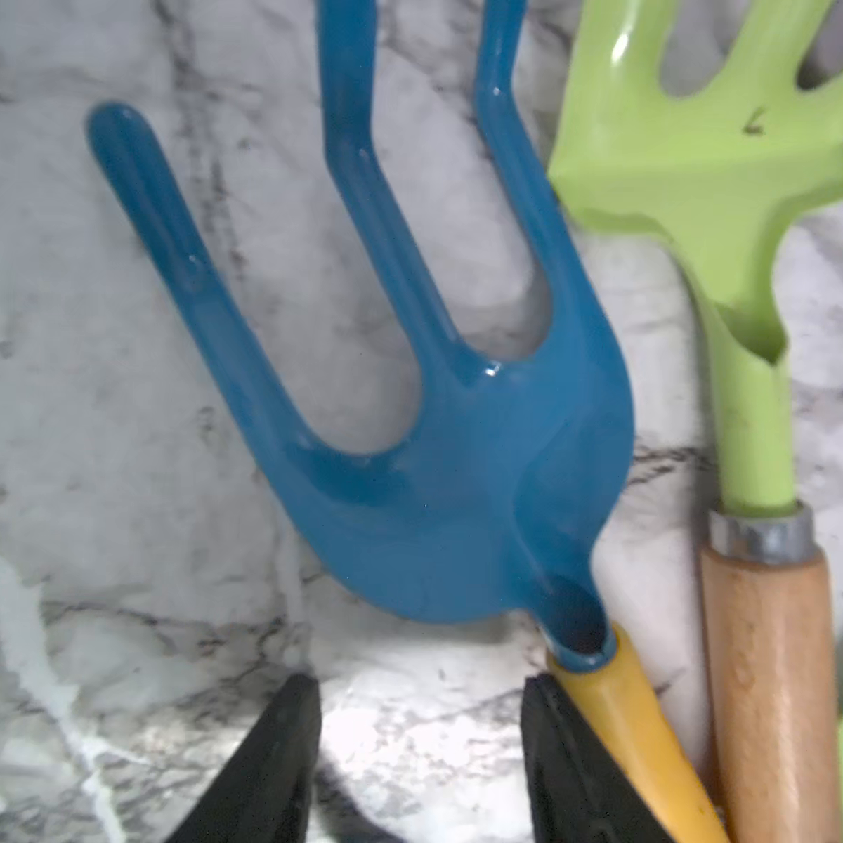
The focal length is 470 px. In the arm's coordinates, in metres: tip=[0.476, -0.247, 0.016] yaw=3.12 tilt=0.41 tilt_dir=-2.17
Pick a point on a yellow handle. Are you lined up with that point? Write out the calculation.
Yellow handle: pixel (616, 700)
Where the gripper would land: (410, 688)
Gap right in the picture ≈ 0.036 m
Gap up in the picture ≈ 0.004 m
Picture right, in the arm's axes = (cos(yaw), sin(yaw)) = (cos(3.12), sin(3.12)) = (-1.000, 0.022)
Picture up, in the arm's axes = (-sin(yaw), cos(yaw)) = (-0.022, -1.000)
Move = gap right * picture right + gap up * picture up = 0.036 * (-1.000, 0.022) + 0.004 * (-0.022, -1.000) = (-0.036, -0.003) m
Goal = tip + move = (0.476, -0.247) + (-0.036, -0.003) = (0.440, -0.250) m
Length of the move = sqrt((-0.036)^2 + (-0.003)^2) = 0.036 m
Lined up (within 0.02 m)? 0.036 >= 0.02, so no
